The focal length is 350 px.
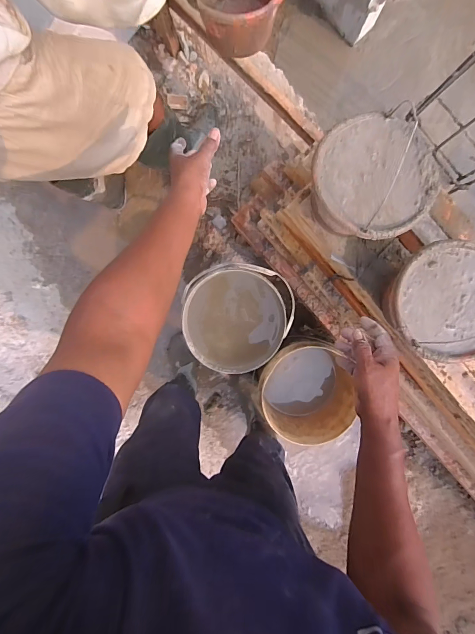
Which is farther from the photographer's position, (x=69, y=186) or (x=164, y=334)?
(x=164, y=334)

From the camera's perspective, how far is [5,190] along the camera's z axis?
1404mm

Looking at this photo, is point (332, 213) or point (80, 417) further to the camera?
point (332, 213)

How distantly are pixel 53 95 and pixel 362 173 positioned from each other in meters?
0.571

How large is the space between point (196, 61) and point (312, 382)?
1.314m

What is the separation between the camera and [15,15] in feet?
1.630

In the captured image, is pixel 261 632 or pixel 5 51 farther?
pixel 5 51

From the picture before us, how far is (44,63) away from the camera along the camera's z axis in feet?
1.844

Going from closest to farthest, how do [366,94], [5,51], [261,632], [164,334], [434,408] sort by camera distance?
[261,632] → [5,51] → [434,408] → [164,334] → [366,94]

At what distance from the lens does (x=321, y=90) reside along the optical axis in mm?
1578

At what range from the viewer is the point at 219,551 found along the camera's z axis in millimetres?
290

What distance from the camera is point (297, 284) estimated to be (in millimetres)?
1159

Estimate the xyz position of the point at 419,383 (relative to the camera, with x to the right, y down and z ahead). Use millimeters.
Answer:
(548, 201, 1044)

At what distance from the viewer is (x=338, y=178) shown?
2.257 feet

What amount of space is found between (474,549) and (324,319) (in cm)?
129.4

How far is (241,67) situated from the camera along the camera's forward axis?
1.135 meters

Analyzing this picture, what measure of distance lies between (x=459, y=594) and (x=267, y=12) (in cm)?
226.0

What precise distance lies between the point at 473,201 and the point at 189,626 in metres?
1.915

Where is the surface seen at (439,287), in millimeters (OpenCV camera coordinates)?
(410, -59, 702)

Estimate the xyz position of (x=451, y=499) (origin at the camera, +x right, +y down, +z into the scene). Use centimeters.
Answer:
(90.1, 76.7, 145.8)

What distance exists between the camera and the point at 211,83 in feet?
4.411

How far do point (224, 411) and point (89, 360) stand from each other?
3.961 ft

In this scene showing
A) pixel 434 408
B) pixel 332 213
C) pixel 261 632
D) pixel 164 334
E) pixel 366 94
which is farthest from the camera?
pixel 366 94
